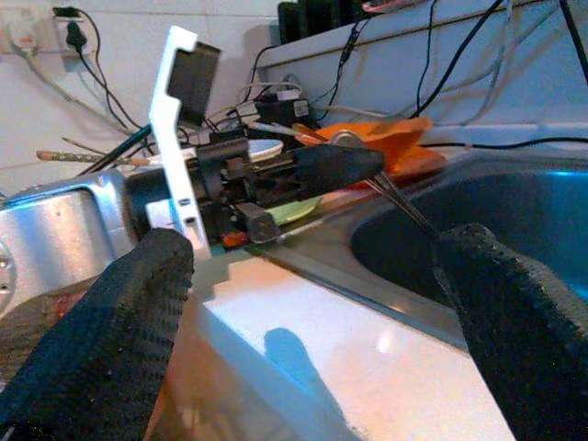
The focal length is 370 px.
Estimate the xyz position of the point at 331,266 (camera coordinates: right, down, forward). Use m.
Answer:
(0.025, 0.038, 0.266)

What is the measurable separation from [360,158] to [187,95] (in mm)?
106

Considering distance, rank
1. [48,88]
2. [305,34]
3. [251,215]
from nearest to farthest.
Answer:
[251,215] < [48,88] < [305,34]

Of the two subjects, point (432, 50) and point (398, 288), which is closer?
point (398, 288)

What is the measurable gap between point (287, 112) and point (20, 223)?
2.321ft

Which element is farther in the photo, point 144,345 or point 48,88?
point 48,88

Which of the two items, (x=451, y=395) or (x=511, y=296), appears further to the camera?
(x=451, y=395)

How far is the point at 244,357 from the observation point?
21.1 centimetres

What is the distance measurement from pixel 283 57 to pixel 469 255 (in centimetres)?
90.9

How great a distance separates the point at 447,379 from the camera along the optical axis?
0.512ft

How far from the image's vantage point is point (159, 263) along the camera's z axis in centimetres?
7.8

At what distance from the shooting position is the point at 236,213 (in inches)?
7.71

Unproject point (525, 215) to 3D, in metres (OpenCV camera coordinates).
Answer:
(0.284, 0.001, 0.456)

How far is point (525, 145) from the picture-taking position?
0.530 metres

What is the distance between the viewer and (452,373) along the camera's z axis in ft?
0.521

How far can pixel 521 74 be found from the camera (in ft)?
1.699

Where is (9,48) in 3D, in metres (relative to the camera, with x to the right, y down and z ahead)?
(-0.524, -0.303, 0.673)

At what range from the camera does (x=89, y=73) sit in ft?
2.482

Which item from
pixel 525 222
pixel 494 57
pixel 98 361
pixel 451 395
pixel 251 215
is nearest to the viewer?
pixel 98 361

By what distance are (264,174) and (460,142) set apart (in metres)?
0.485

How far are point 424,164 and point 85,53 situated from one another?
0.694 meters

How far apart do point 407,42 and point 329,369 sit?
601 millimetres

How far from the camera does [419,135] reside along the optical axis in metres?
0.461
